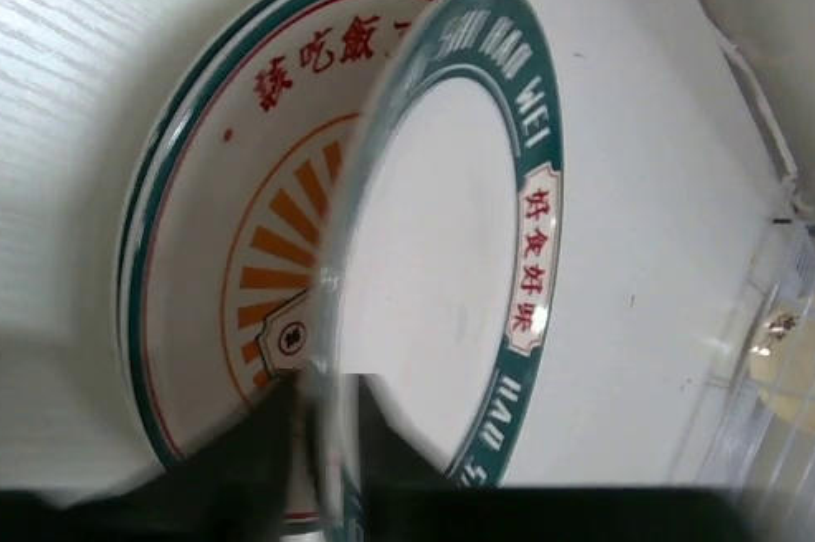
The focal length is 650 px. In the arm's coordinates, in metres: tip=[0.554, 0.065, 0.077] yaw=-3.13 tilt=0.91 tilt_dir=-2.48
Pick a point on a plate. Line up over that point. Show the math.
Plate: at (224, 232)
Spot straight below the gripper: (204, 328)
Gap right in the image ≈ 0.009 m
Gap up in the image ≈ 0.026 m
Image right, in the arm's axes = (cos(yaw), sin(yaw)) = (cos(-3.13), sin(-3.13)) = (-1.000, -0.012)
Image up, in the arm's axes = (-sin(yaw), cos(yaw)) = (0.012, -1.000)
Move = gap right × image right + gap up × image up = 0.009 × (-1.000, -0.012) + 0.026 × (0.012, -1.000) = (-0.009, -0.026) m
Target = tip + move = (0.554, 0.065) + (-0.009, -0.026) = (0.545, 0.039) m
Distance to move = √((-0.009)² + (-0.026)²) = 0.028 m
Lined up already (within 0.02 m)? 0.028 ≥ 0.02, so no
